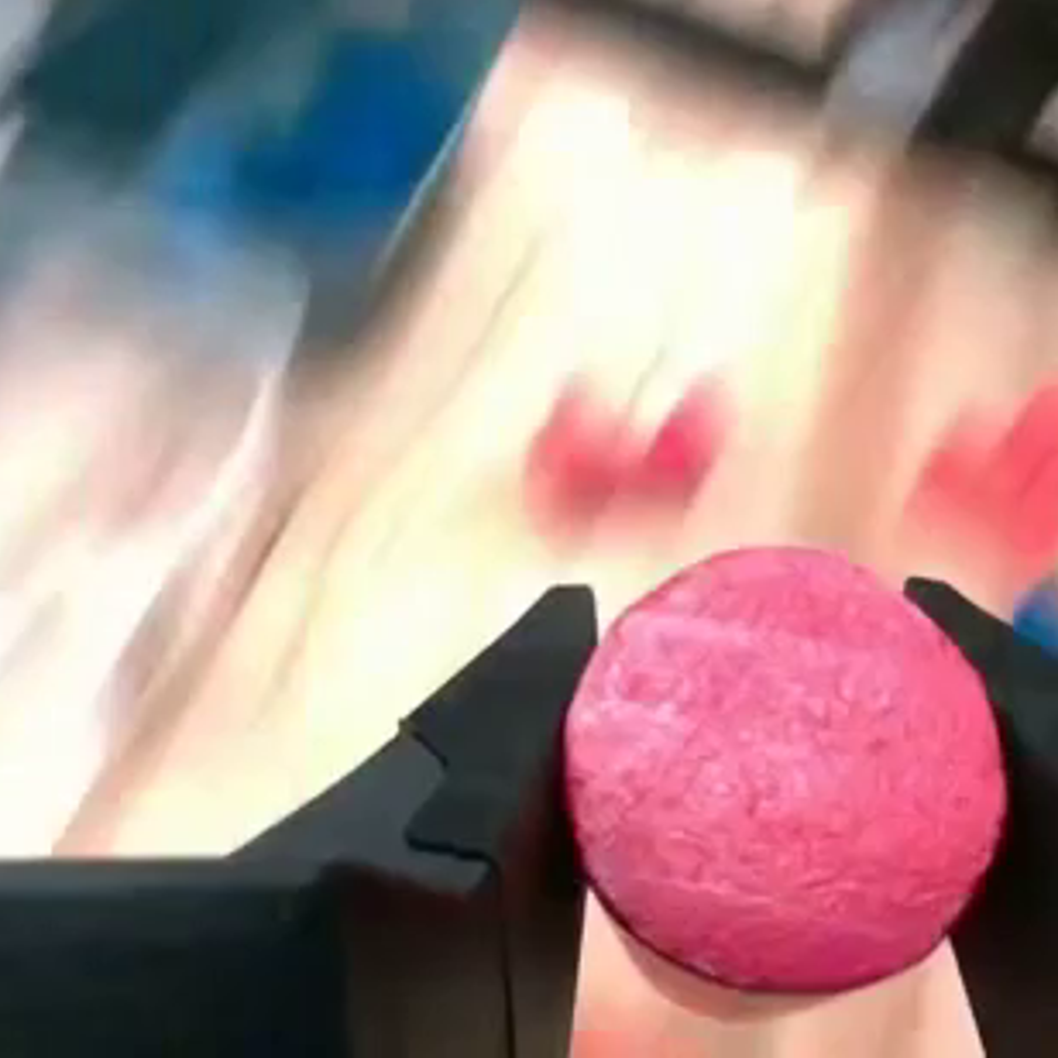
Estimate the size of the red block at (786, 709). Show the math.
True size ≈ 3.0 cm
Edges: (786, 547), (786, 994)
Apparent size = 994 - 547 = 447 px
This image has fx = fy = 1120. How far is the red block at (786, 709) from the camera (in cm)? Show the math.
Depth = focal length · true size / apparent size = 1120 · 3.0 / 447 = 7.5 cm
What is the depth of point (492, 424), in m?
0.438
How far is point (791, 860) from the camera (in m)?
0.072
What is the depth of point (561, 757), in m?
0.077
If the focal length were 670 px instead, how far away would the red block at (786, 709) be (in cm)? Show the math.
Depth = focal length · true size / apparent size = 670 · 3.0 / 447 = 4.5 cm
